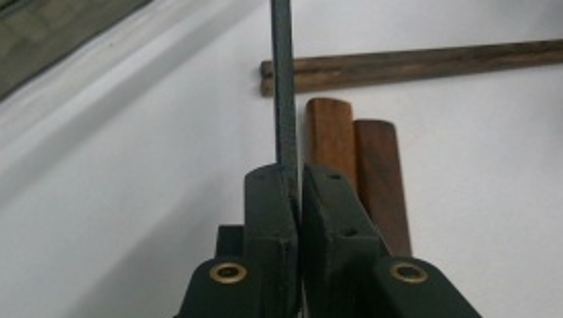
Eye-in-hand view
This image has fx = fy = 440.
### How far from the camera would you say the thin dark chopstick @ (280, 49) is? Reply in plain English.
I'd say 4.3 inches.

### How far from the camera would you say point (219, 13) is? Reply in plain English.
I'd say 7.0 inches.

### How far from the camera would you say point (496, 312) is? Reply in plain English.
I'd say 5.7 inches.

